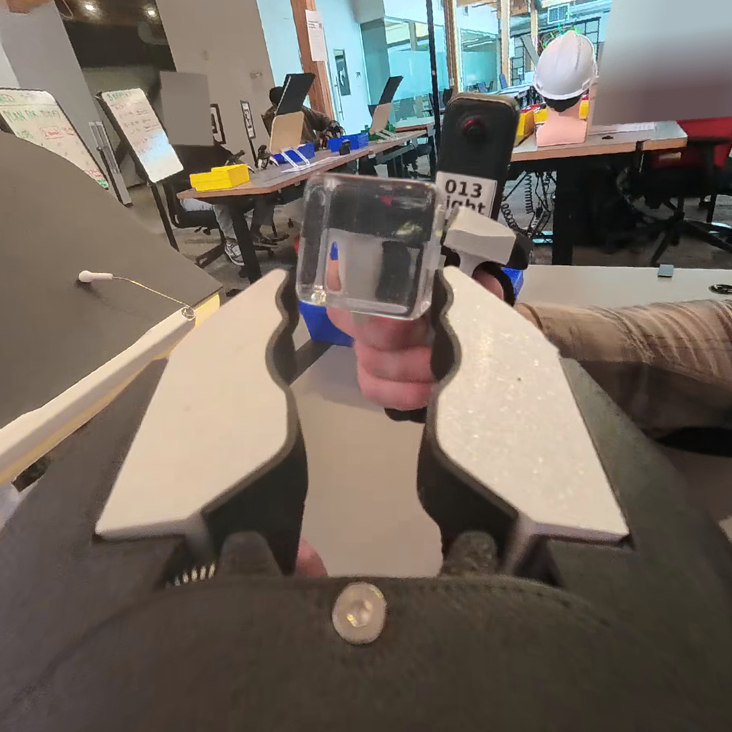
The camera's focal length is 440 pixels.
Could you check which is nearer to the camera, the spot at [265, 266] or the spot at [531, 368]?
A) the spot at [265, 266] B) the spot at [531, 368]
B) the spot at [531, 368]
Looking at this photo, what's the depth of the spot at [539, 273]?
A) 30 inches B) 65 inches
A) 30 inches
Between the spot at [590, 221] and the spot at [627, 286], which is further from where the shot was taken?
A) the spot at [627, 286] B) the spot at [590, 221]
B) the spot at [590, 221]
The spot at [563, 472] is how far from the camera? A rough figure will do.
3 inches.
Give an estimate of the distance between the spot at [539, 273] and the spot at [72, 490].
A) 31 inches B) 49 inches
A) 31 inches
